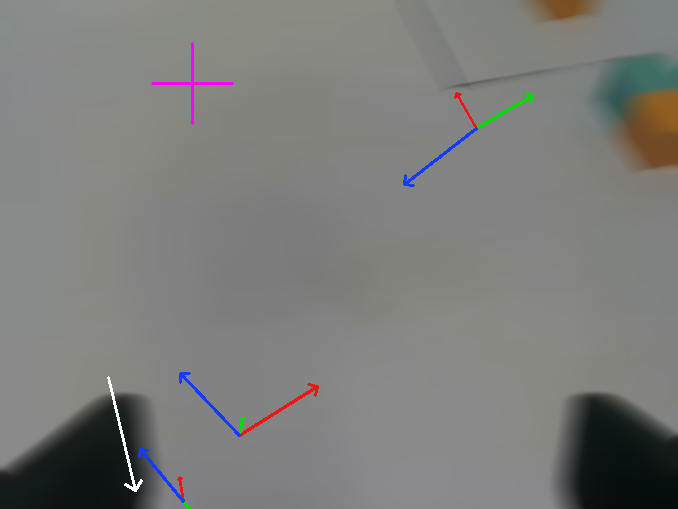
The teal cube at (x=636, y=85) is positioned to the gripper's right.
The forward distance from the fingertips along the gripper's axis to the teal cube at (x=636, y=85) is 26.8 cm.
